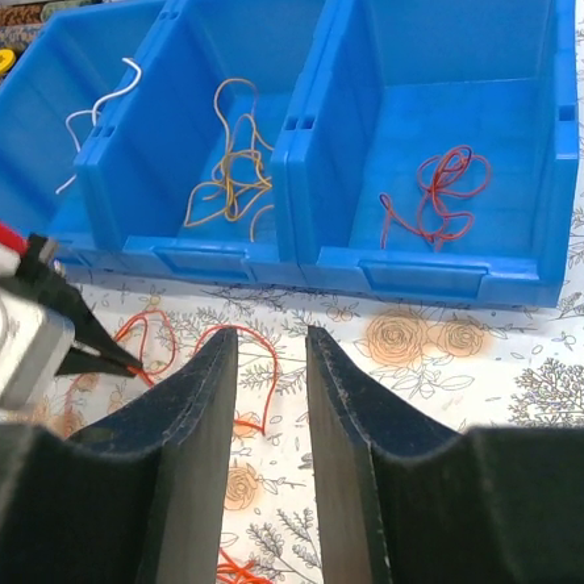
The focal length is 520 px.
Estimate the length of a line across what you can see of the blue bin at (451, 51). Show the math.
Actual size ≈ 14.9 cm
Edge pixels: (300, 128), (576, 128)
Size in the image = 576 − 300 = 276 px
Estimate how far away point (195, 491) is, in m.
0.08
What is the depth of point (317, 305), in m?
0.38
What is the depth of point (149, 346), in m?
0.40
